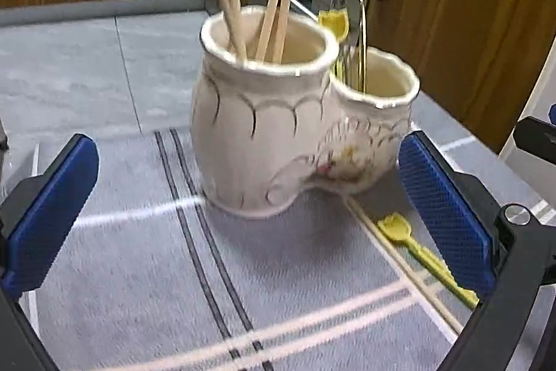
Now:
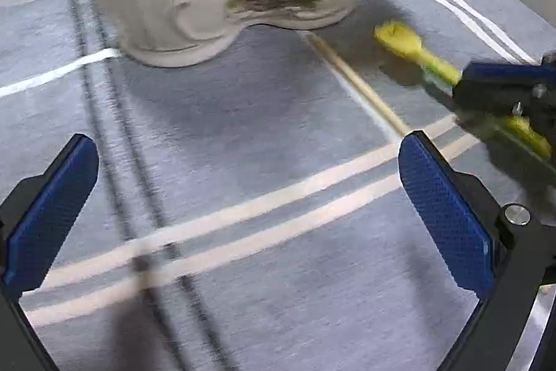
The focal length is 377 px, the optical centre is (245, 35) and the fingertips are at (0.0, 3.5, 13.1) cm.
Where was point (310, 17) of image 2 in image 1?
[351, 188]
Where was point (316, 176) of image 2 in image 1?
[351, 299]
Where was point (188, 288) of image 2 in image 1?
[268, 368]
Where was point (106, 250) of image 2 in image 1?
[209, 345]
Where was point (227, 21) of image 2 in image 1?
[296, 191]
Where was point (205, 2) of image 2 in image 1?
[290, 184]
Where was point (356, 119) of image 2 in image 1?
[379, 264]
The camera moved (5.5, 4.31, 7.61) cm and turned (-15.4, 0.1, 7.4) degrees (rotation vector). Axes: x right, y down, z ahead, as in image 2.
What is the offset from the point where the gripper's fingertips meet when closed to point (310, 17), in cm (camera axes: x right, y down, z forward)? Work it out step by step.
In image 1: (351, 188)
Lens distortion: too large to triangulate
Depth by eye ≈ 21.7 cm
Right of the camera = (x - centre x) * depth / focal length = (310 - 245) * 21.7 / 377 = 3.7 cm
Down from the camera = (y - centre y) * depth / focal length = (17 - 35) * 21.7 / 377 = -1.0 cm
From the fingertips = (right, down, depth) - fingertips = (3.7, -1.0, 21.7) - (0.0, 3.5, 13.1) = (3.7, -4.5, 8.6) cm
Is that point where the fingertips would close? no
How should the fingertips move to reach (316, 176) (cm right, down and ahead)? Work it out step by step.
In image 1: (351, 299)
Lens distortion: too large to triangulate
Depth by eye ≈ 15.4 cm
Right of the camera ≈ 3.1 cm
Down from the camera ≈ 6.1 cm
From the fingertips = (right, down, depth) - fingertips = (3.1, 6.1, 15.4) - (0.0, 3.5, 13.1) = (3.1, 2.6, 2.3) cm
Is that point where the fingertips would close? no
